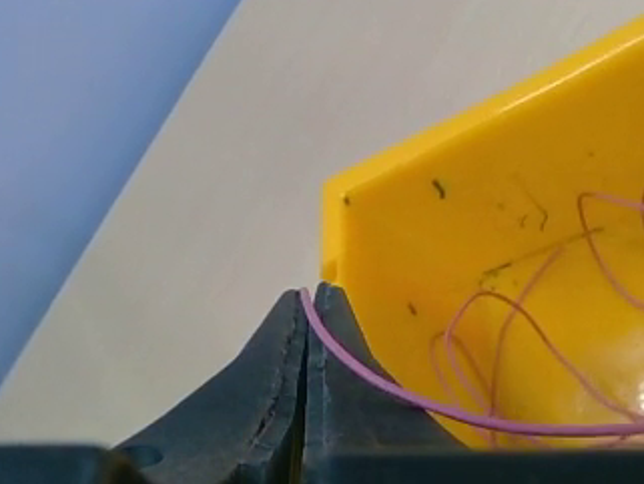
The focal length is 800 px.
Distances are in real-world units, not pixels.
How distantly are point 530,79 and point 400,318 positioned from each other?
8.0 cm

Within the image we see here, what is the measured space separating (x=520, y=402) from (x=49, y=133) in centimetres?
40.1

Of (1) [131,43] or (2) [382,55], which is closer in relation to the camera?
(2) [382,55]

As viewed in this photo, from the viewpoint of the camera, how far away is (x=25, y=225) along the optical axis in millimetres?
561

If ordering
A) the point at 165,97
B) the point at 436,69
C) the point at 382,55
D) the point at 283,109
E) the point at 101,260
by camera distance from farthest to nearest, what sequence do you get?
1. the point at 165,97
2. the point at 101,260
3. the point at 283,109
4. the point at 382,55
5. the point at 436,69

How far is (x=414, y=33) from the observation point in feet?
1.248

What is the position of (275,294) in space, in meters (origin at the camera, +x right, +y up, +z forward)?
(-0.021, -0.024, 0.375)

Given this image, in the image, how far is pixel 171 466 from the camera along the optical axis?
71mm

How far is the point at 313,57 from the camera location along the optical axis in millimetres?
435

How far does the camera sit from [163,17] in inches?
21.66

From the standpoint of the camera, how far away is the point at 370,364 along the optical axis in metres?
0.104

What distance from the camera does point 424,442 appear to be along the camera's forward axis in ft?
0.258

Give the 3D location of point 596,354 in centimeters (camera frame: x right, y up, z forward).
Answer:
(8.5, -3.5, 24.6)

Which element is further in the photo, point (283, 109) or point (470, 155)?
point (283, 109)

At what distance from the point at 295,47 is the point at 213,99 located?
0.239 ft

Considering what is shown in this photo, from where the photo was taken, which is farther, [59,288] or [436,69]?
[59,288]

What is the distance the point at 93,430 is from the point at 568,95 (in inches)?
13.23

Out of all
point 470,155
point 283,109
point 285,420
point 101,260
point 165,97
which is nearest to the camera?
point 285,420

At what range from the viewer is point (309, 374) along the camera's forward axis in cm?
10.4

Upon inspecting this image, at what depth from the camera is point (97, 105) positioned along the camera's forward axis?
55.2cm

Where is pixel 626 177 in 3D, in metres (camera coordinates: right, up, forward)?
(0.088, 0.019, 0.226)

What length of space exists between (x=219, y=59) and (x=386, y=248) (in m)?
0.307

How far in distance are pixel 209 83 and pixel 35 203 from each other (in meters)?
0.155
